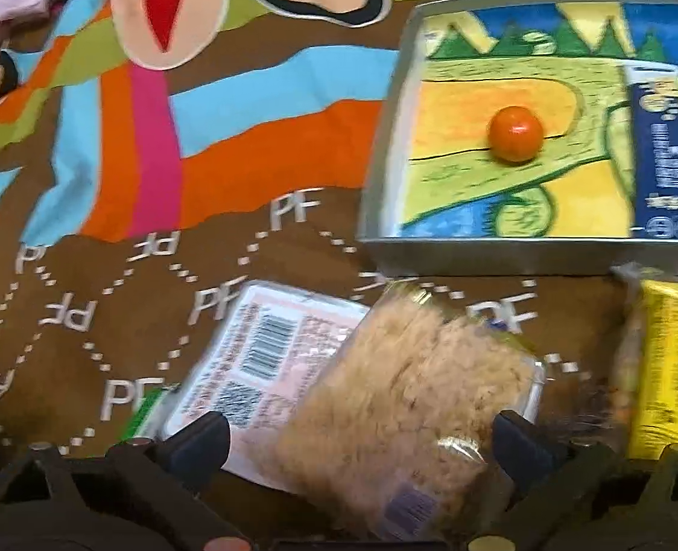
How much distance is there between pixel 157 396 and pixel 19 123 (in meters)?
0.437

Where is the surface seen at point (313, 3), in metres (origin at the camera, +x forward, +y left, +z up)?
(0.351, 0.025, 0.243)

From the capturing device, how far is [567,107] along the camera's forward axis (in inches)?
10.15

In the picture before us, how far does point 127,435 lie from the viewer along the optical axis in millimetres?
200

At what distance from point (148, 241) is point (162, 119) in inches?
4.79

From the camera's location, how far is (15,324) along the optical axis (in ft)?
0.787

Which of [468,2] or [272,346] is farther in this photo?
[468,2]

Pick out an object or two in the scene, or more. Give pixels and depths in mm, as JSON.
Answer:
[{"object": "barcode", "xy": [271, 353], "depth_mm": 217}, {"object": "metal tray", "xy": [537, 256], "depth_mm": 192}, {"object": "orange ball", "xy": [516, 134], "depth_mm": 236}, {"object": "blue stick pack", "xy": [663, 154], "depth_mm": 203}]

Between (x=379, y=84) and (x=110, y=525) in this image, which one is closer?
(x=110, y=525)

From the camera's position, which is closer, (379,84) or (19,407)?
(19,407)

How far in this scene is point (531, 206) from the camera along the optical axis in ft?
0.759

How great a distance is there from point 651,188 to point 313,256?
0.195m

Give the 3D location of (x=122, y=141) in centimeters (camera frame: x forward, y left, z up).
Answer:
(34.8, 18.7, 11.8)

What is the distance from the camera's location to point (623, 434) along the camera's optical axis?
0.377 ft

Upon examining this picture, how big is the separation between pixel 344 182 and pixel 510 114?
0.112 meters

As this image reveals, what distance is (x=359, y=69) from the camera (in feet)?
1.058

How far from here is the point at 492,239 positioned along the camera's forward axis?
0.627 feet

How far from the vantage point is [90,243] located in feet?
0.932
